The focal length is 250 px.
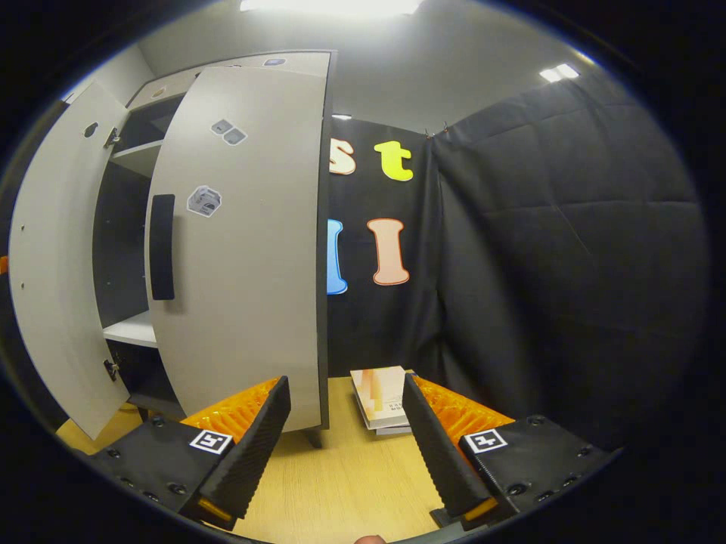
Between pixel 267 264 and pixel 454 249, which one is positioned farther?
pixel 454 249

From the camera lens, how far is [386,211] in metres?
1.00

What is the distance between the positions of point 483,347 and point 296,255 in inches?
32.79

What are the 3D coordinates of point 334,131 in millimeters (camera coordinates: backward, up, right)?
(-925, 731, -116)

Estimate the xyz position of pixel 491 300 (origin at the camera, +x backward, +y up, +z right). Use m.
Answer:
(-0.822, -0.118, 0.492)

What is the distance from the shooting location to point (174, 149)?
0.809 feet

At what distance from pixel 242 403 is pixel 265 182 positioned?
33.6 centimetres

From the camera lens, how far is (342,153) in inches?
36.12

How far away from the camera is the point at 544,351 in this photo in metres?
0.59

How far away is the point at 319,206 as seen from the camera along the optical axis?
35.7 centimetres

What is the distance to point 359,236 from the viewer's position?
3.059ft

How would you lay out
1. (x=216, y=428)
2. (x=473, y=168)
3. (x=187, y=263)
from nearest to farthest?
(x=216, y=428) < (x=187, y=263) < (x=473, y=168)

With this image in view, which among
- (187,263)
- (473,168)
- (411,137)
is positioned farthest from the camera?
(411,137)

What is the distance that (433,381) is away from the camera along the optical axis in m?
1.03

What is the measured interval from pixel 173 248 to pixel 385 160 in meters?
1.01

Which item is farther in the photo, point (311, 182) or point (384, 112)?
point (384, 112)

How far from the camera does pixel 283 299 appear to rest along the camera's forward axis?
352mm

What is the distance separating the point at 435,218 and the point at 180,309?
1086 millimetres

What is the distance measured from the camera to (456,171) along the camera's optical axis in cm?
97.7

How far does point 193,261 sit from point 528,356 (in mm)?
962

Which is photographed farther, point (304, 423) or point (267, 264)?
point (304, 423)

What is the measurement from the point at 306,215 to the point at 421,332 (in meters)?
0.88

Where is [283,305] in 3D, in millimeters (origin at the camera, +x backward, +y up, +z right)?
(-353, -59, -123)
